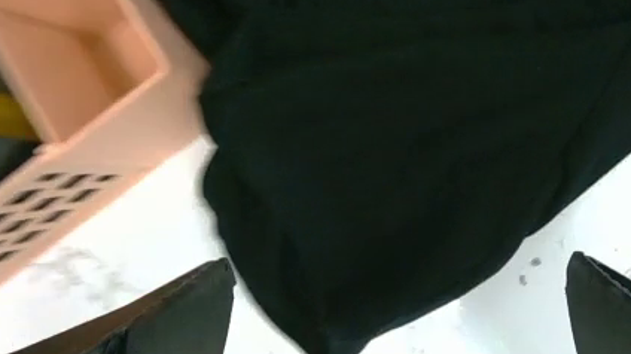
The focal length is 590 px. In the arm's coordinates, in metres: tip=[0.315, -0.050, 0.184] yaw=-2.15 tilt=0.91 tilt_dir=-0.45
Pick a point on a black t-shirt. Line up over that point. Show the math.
Black t-shirt: pixel (484, 64)
Where the gripper would land: (451, 241)
Error right in the picture ≈ 0.019 m
Error up in the picture ≈ 0.090 m
Picture right, in the arm's axes = (cos(yaw), sin(yaw)) = (cos(-2.15), sin(-2.15)) = (-0.547, -0.837)
Picture up, in the arm's axes = (-sin(yaw), cos(yaw)) = (0.837, -0.547)
Move = error right · picture right + error up · picture up = 0.019 · (-0.547, -0.837) + 0.090 · (0.837, -0.547) = (0.065, -0.065) m
New position = tip + move = (0.315, -0.050) + (0.065, -0.065) = (0.380, -0.115) m
Length of the move = √(0.065² + (-0.065)²) = 0.092 m
Lined up before moving (within 0.02 m)? 0.092 ≥ 0.02, so no
